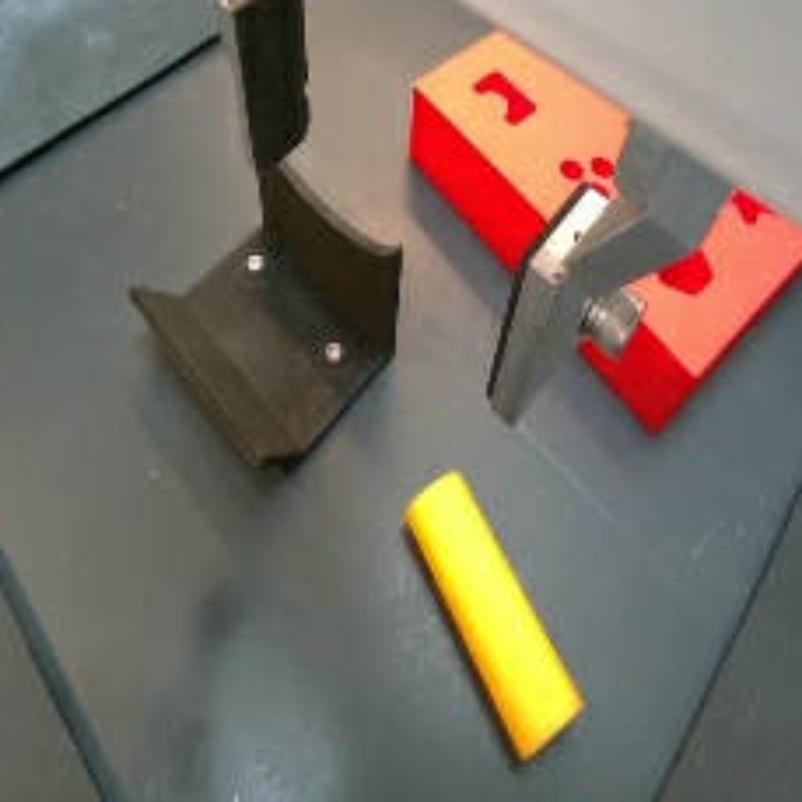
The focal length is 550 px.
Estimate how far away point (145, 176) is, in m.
0.411
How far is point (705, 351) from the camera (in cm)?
28.6
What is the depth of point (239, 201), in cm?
40.1
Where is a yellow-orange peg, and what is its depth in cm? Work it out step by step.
Position in the image: (523, 677)
Edge pixels: (461, 629), (527, 596)
Span in pixels = √((527 − 461)² + (629 − 596)²) = 74 px
Real span ≈ 3.3 cm
Depth = focal length × real span / span in pixels = 550 × 3.3 / 74 = 24.5 cm
